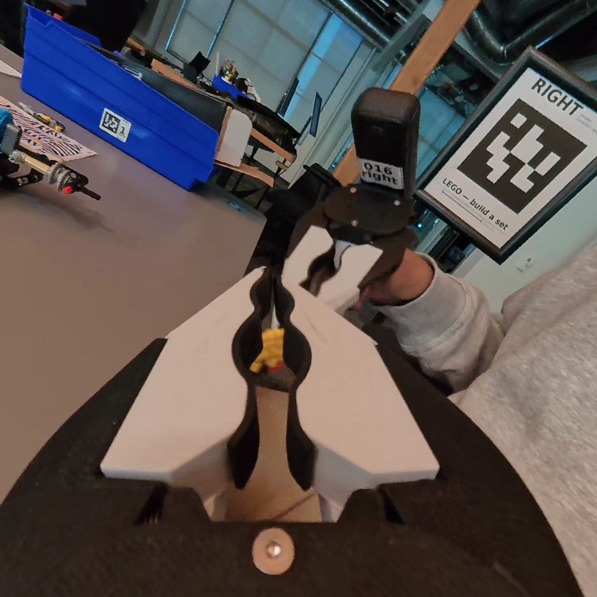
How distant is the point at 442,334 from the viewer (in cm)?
37.7

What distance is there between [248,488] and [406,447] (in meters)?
0.145

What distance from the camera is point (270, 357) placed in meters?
0.234

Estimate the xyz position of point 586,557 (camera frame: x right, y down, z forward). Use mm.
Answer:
(145, 132, 184)

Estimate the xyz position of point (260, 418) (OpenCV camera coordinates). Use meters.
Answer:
(-0.026, 0.080, 0.234)

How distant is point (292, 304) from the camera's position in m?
0.114

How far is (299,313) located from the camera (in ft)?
0.355

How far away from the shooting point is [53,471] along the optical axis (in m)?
0.061

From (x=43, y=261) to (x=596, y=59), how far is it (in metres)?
4.213

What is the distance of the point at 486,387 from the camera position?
31.1 cm

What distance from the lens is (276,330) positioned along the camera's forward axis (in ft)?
0.767

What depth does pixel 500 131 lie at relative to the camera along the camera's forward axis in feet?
2.356

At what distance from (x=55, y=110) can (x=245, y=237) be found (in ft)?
1.076

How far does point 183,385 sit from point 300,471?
0.033 meters

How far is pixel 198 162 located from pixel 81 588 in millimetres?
570

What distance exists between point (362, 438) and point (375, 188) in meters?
0.276

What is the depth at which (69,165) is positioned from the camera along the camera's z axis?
0.389 meters

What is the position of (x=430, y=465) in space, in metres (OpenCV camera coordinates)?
(0.024, 0.031, 0.066)
